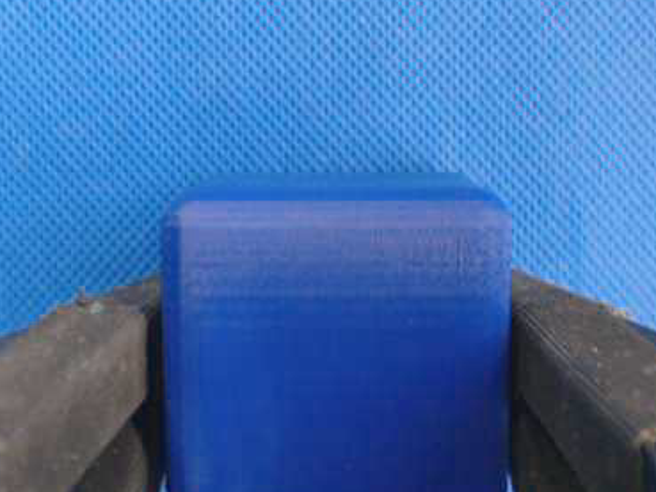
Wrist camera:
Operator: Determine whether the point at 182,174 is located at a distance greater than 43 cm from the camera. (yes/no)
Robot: No.
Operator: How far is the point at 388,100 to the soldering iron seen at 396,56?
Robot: I can't see the soldering iron here.
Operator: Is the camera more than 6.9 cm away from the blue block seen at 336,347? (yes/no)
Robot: Yes.
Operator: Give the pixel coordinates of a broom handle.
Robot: There isn't a broom handle in this view.
